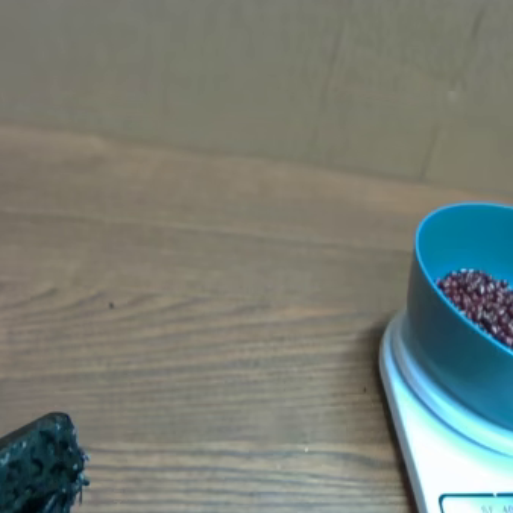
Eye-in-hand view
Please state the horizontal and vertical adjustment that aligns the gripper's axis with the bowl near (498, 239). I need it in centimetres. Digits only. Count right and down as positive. (12.7, 6.6)
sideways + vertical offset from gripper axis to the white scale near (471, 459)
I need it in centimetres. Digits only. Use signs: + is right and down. (8.1, 14.0)
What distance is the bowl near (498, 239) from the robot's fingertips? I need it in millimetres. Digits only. 297
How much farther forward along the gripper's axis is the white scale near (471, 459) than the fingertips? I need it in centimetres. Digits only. 12.5
